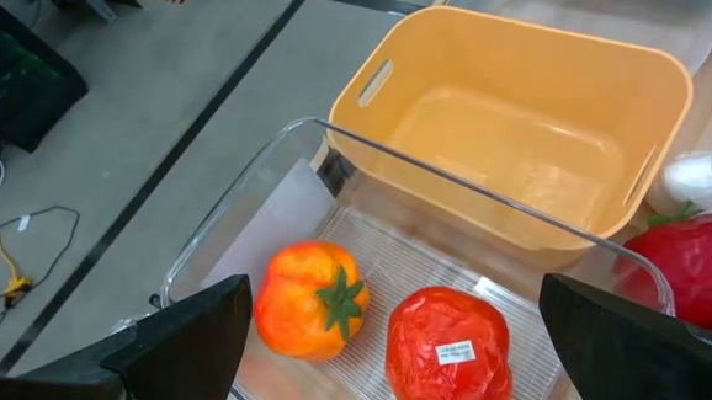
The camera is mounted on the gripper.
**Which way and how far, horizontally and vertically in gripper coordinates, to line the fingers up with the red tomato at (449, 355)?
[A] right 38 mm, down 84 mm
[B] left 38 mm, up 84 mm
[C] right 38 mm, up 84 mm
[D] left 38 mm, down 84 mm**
A

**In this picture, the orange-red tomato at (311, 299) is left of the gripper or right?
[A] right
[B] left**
B

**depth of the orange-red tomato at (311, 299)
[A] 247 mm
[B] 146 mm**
A

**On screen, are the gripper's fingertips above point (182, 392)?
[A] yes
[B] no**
A

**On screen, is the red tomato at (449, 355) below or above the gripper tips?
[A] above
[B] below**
B

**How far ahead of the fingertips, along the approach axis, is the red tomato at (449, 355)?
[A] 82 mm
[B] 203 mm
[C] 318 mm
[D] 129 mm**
A

